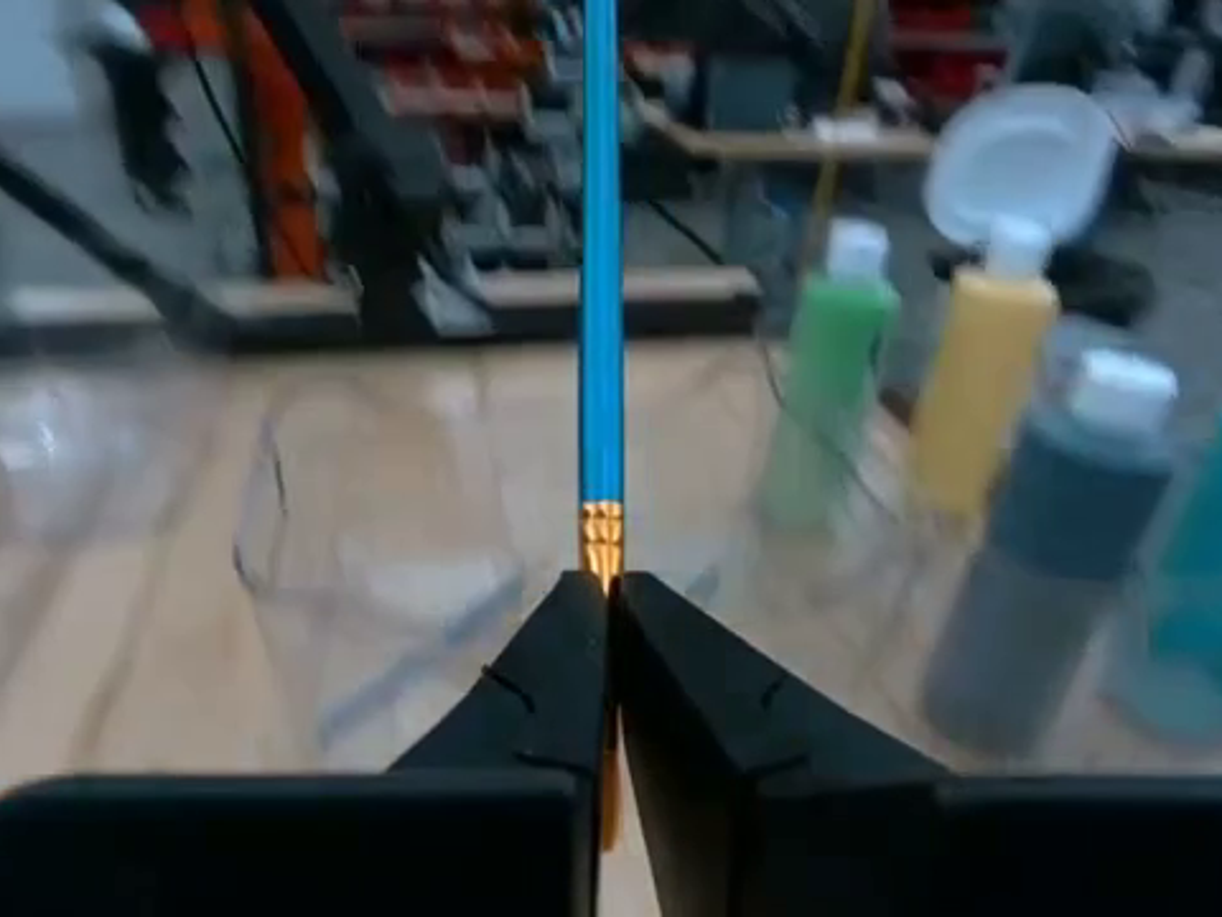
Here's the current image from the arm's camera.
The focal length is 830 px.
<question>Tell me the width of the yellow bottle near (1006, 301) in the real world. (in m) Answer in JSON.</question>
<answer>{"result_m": 0.050}</answer>
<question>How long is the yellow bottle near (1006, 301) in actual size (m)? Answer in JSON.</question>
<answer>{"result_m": 0.166}</answer>
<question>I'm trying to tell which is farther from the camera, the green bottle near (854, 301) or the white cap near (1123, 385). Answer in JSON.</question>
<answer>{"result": "green bottle"}</answer>
